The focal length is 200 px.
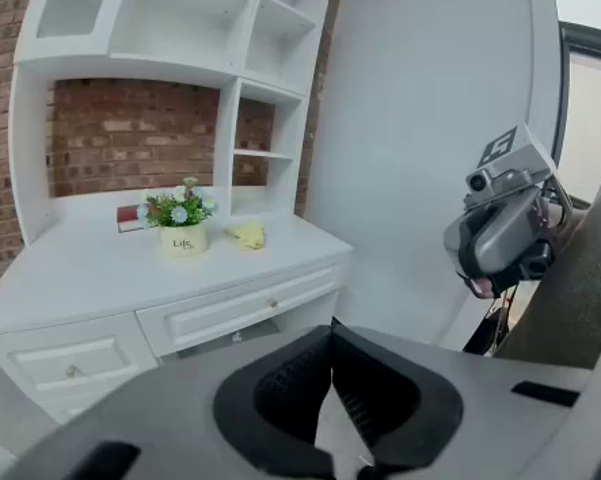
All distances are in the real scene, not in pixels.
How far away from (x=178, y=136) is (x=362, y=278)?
3.693 ft

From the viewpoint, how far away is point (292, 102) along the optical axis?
77.0 cm

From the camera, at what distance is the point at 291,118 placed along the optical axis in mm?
794

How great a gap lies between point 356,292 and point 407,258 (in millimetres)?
384

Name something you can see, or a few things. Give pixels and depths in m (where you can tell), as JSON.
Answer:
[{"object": "small cream flower pot", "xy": [182, 237], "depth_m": 0.481}, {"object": "white desk", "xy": [98, 275]}, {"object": "red book", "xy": [129, 217]}, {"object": "yellow cloth", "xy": [248, 235], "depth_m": 0.589}]

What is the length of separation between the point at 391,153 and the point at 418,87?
1.038ft

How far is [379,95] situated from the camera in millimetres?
785

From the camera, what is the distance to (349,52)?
2.788 ft

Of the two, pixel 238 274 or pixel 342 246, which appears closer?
pixel 238 274

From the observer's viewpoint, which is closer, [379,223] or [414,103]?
[414,103]

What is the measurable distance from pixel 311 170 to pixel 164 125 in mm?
839

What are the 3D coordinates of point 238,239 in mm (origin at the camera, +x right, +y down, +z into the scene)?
(-189, -1, 616)

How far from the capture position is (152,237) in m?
0.57

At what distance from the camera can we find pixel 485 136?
49.3cm

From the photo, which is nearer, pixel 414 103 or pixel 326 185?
pixel 414 103

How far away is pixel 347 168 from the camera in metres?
1.01

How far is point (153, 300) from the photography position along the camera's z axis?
35.9 centimetres

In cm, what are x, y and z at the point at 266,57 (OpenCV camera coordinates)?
(-18.5, -84.1, 75.2)
